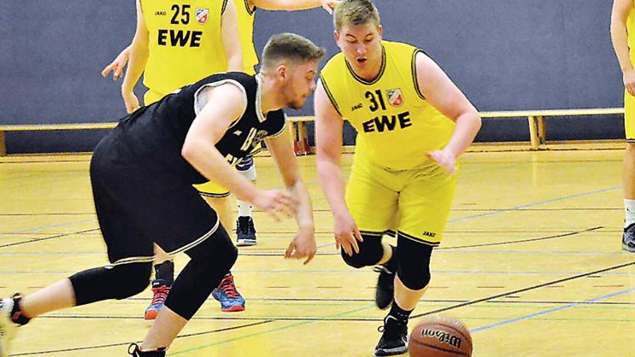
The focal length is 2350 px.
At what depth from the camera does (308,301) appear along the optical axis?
1213 centimetres

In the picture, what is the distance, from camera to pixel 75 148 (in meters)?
31.9

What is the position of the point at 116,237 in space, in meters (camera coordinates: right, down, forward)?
(-0.79, 0.23, 9.26)

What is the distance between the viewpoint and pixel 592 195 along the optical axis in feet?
63.7

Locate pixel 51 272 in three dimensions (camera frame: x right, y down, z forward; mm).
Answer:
(-1655, 583, 14591)

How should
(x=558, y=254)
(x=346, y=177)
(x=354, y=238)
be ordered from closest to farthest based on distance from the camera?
(x=354, y=238) < (x=558, y=254) < (x=346, y=177)

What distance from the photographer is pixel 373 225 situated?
10.2 metres

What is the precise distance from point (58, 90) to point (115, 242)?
73.9ft

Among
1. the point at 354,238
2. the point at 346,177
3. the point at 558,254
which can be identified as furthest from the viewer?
the point at 346,177

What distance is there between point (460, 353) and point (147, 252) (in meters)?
1.35

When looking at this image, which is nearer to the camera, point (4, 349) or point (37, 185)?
point (4, 349)

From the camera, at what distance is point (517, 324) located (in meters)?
10.5

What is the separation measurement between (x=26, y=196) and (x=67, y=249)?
295 inches

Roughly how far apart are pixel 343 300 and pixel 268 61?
346cm

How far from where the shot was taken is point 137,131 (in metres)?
9.29

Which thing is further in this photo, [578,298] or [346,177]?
[346,177]

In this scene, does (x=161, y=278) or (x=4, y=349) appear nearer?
(x=4, y=349)

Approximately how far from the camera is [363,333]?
10.6m

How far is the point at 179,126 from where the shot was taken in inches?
360

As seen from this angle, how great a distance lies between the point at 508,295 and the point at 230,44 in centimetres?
217

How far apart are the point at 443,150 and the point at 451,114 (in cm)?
60

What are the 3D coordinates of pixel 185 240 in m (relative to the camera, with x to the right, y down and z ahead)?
(-0.50, 0.24, 8.91)

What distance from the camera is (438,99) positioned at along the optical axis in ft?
31.1
